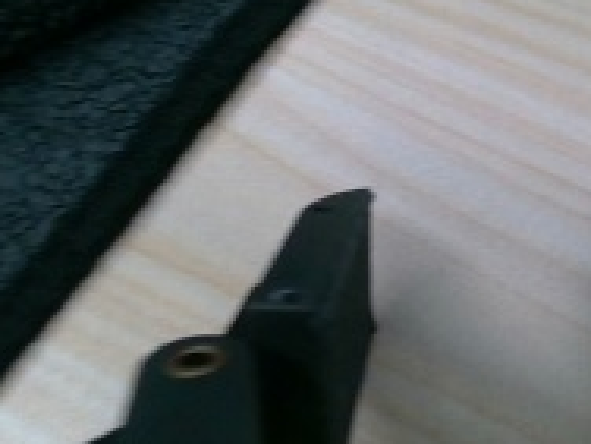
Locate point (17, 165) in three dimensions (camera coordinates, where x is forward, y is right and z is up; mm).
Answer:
(141, -51, 11)

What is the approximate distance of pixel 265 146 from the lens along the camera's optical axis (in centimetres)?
13.3

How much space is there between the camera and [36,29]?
0.147m

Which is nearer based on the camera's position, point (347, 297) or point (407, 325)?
point (347, 297)

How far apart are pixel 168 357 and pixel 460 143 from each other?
73 mm

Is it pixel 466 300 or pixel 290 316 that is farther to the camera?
pixel 466 300

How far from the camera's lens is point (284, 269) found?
79 mm

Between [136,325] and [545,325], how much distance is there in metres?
0.068

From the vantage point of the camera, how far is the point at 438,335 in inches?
4.32

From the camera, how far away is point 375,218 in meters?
0.121

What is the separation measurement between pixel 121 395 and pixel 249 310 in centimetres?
5.3

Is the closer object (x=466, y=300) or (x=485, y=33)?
(x=466, y=300)

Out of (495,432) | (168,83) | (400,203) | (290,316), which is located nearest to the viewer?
(290,316)

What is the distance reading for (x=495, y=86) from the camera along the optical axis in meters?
0.128

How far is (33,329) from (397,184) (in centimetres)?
6.6

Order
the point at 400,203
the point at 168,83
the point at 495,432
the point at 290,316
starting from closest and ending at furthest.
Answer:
1. the point at 290,316
2. the point at 495,432
3. the point at 400,203
4. the point at 168,83

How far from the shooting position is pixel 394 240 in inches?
4.67

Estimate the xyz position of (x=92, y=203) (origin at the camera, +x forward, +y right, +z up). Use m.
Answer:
(0.135, -0.036, 0.004)

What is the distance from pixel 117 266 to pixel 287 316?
2.53 inches

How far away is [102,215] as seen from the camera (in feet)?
0.437

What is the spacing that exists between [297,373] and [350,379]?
0.011 meters

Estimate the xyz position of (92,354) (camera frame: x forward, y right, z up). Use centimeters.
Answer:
(12.1, -3.2, -2.1)

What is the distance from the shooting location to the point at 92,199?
0.135 meters
